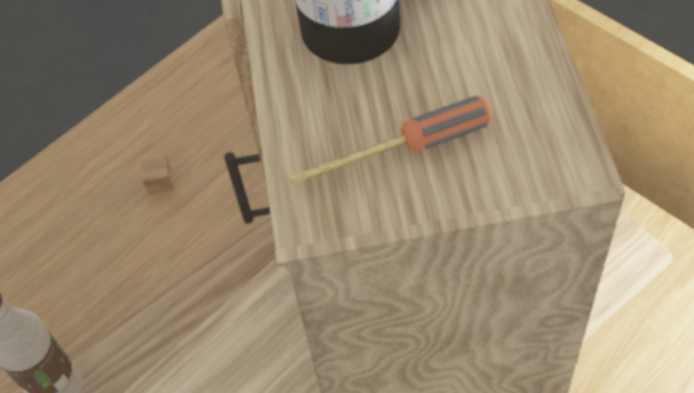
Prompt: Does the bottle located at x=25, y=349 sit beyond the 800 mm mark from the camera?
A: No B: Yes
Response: B

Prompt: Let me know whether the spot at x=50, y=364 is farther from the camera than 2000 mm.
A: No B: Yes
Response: A

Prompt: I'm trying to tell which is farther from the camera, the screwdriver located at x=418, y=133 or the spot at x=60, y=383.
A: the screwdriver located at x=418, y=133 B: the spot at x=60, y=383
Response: B

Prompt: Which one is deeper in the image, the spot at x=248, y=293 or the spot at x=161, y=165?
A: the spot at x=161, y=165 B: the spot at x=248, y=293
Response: A

